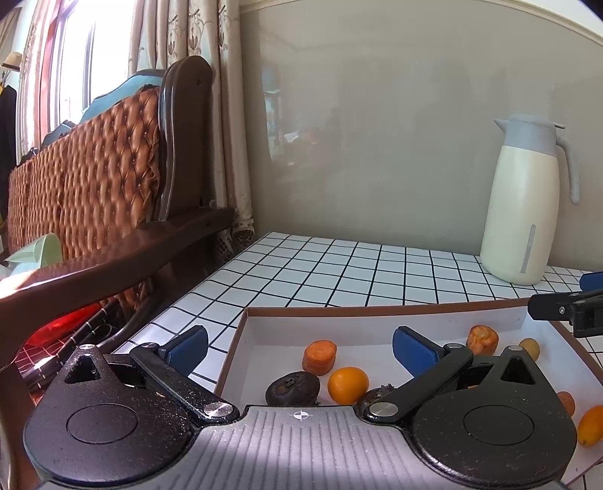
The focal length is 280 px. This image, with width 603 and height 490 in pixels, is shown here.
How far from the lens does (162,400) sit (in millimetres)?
60

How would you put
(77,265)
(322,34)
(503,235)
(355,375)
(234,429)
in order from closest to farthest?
1. (234,429)
2. (355,375)
3. (77,265)
4. (503,235)
5. (322,34)

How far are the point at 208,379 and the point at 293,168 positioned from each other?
0.463 metres

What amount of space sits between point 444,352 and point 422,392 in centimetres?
3.4

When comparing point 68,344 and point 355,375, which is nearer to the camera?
point 355,375

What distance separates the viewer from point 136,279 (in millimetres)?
349

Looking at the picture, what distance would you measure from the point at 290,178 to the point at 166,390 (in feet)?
1.846

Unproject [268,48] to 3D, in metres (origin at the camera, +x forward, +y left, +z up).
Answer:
(0.483, 0.070, 0.461)

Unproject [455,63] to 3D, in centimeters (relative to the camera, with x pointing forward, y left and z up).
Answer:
(37.5, -29.1, 37.1)

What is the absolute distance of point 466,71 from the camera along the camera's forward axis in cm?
37.4

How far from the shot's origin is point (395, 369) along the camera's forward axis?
0.775ft

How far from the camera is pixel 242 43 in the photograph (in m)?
0.493

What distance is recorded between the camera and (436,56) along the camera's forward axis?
383 mm

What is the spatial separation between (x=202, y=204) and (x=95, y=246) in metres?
0.278

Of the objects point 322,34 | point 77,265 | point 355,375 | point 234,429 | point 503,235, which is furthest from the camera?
point 322,34

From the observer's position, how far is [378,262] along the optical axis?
0.456 m

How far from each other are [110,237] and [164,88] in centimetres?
32.2

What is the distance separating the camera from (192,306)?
34.6cm

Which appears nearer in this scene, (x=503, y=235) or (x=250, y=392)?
(x=250, y=392)

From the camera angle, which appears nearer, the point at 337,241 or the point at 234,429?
the point at 234,429

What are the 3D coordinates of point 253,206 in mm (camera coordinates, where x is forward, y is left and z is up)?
(644, 112, 126)

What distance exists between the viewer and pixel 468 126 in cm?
41.7

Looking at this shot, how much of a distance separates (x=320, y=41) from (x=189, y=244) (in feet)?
1.562
